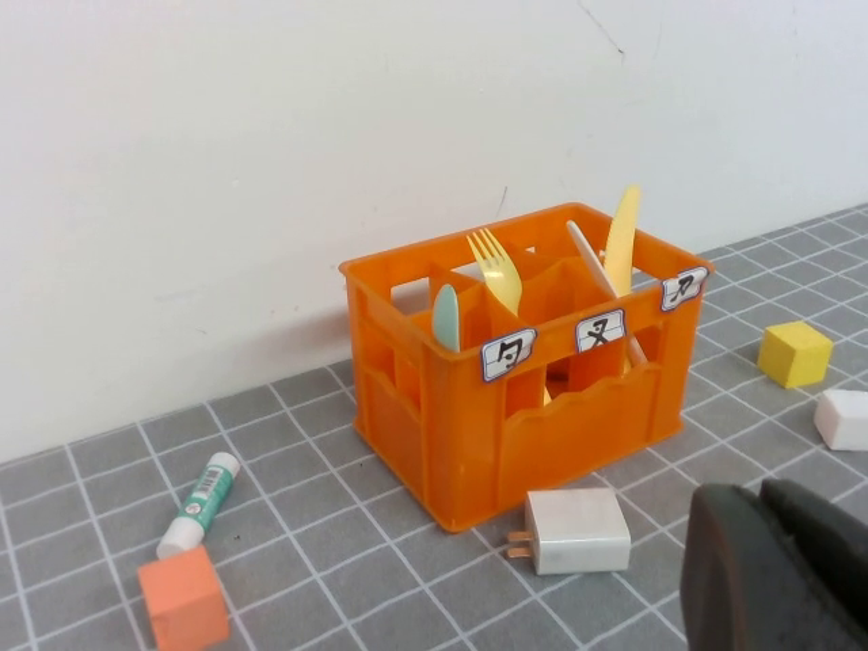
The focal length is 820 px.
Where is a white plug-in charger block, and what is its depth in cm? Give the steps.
Position in the image: (577, 532)
Edge pixels: (510, 534), (627, 528)
Span in pixels = sqrt((627 - 510)^2 + (534 - 528)^2) = 117 px
Real span: about 6.7 cm
Depth = focal length * real span / span in pixels = 820 * 6.7 / 117 = 47.0 cm
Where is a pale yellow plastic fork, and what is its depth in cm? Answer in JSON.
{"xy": [495, 263], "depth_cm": 51.1}
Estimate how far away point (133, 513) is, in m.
0.531
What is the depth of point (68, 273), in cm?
55.0
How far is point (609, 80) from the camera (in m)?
0.683
